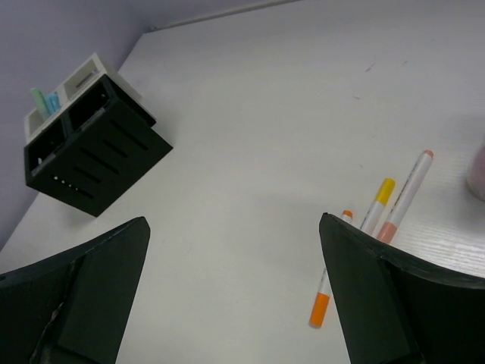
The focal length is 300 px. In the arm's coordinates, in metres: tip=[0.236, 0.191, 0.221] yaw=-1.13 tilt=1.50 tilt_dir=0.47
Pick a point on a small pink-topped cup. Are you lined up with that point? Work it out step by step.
Small pink-topped cup: pixel (474, 178)
Where the gripper would land if lowered vertically: (330, 305)
Offset right in the picture ≈ 0.152 m
Offset up in the picture ≈ 0.084 m
Picture right, in the arm's axes = (cos(yaw), sin(yaw)) = (cos(-1.13), sin(-1.13)) = (0.427, -0.904)
Picture up, in the arm's axes = (-sin(yaw), cos(yaw)) = (0.904, 0.427)
Move = offset right * picture right + offset up * picture up = 0.152 * (0.427, -0.904) + 0.084 * (0.904, 0.427) = (0.141, -0.102) m
Target = tip + move = (0.236, 0.191) + (0.141, -0.102) = (0.377, 0.089) m
Length of the move = sqrt(0.141^2 + (-0.102)^2) = 0.174 m
Lined up (within 0.02 m)? 0.174 >= 0.02, so no
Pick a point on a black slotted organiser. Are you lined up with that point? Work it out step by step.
Black slotted organiser: pixel (92, 155)
Where the gripper would land if lowered vertically: (330, 305)
Offset right in the picture ≈ -0.297 m
Offset up in the picture ≈ 0.232 m
Picture right, in the arm's axes = (cos(yaw), sin(yaw)) = (cos(-1.13), sin(-1.13)) = (0.427, -0.904)
Picture up, in the arm's axes = (-sin(yaw), cos(yaw)) = (0.904, 0.427)
Move = offset right * picture right + offset up * picture up = -0.297 * (0.427, -0.904) + 0.232 * (0.904, 0.427) = (0.083, 0.368) m
Target = tip + move = (0.236, 0.191) + (0.083, 0.368) = (0.319, 0.559) m
Length of the move = sqrt(0.083^2 + 0.368^2) = 0.377 m
Lined up (within 0.02 m)? 0.377 >= 0.02, so no
